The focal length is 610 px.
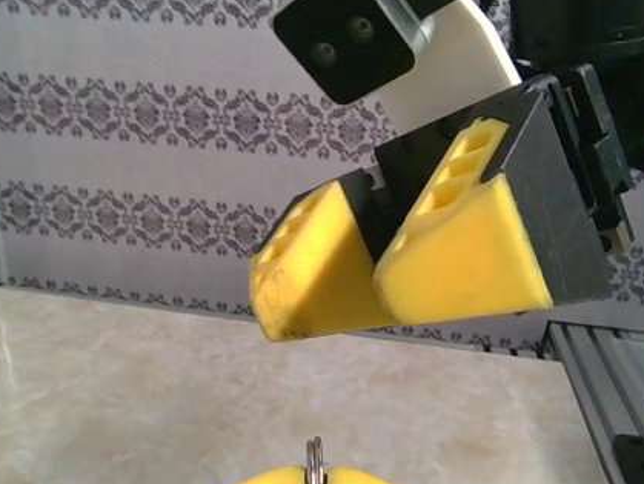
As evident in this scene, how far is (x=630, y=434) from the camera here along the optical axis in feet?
1.729

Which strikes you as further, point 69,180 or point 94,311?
point 69,180

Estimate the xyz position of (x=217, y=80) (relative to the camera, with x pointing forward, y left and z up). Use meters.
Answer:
(0.681, 0.116, 0.178)

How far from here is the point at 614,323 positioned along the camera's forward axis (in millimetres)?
709

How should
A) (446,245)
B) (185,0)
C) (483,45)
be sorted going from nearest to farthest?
(446,245) < (483,45) < (185,0)

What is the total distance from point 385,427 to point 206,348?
0.685 ft

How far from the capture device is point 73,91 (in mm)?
710

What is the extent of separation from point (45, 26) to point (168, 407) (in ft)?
1.499

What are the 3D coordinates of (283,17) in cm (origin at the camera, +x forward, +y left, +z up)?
(20.8, 1.3, 7.5)

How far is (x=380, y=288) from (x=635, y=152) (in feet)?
0.580

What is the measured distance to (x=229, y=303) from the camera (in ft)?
2.551

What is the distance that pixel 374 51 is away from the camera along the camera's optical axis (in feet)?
0.671

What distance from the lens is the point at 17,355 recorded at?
583 millimetres

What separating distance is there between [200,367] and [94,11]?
1.340ft

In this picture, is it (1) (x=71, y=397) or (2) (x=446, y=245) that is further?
(1) (x=71, y=397)

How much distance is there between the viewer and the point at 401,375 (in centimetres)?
59.6

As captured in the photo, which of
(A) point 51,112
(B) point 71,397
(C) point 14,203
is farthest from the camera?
(C) point 14,203

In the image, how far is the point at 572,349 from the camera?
661 millimetres

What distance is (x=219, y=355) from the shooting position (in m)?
0.609

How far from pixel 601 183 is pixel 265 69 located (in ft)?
1.760

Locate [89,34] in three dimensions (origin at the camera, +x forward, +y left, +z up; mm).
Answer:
(683, 259, 231)

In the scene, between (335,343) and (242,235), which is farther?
(242,235)

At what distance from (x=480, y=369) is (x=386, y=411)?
0.129 meters
